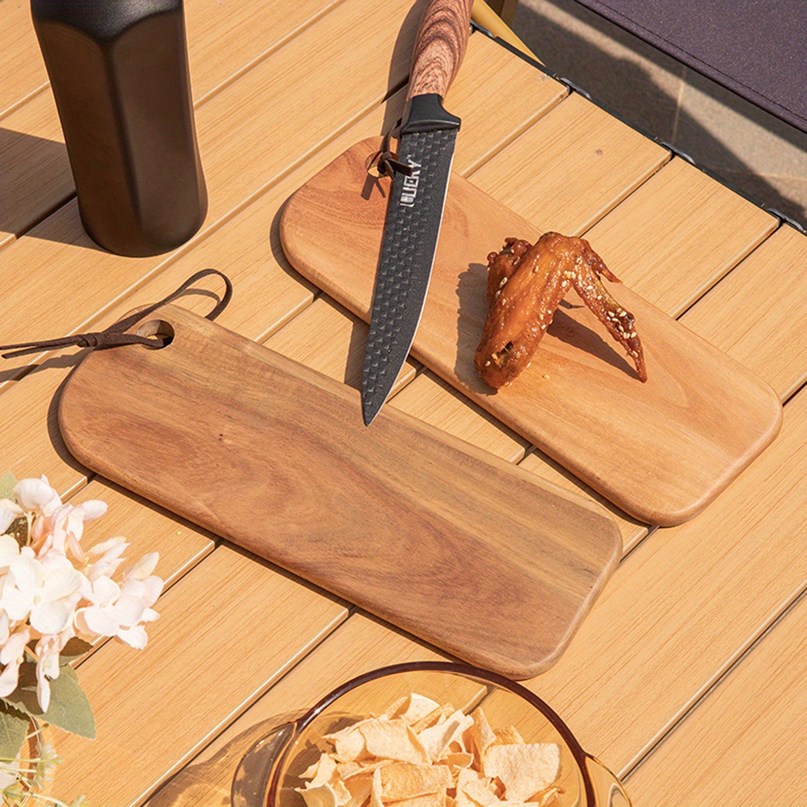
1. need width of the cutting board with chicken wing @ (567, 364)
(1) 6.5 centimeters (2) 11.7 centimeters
2
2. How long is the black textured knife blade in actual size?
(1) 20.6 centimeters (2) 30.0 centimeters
1
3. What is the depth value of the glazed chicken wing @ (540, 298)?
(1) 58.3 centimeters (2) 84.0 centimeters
2
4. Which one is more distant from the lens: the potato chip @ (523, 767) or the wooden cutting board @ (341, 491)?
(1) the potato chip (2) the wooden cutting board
2
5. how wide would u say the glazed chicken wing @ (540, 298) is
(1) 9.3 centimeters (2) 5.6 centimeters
1
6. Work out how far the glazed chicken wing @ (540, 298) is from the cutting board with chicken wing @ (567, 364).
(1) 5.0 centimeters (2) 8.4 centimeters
1
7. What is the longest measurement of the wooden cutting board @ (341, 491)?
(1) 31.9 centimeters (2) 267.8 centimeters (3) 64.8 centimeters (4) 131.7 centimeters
1
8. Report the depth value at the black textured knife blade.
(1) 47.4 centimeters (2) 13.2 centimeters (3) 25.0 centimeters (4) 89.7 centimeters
4
